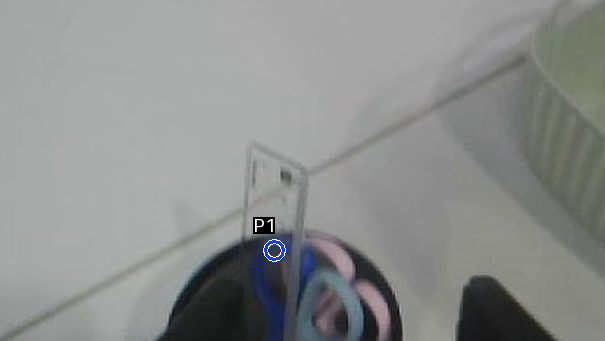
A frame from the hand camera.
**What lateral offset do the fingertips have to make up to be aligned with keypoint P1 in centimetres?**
left by 2.6 cm

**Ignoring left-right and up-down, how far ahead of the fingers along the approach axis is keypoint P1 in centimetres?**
~12.6 cm

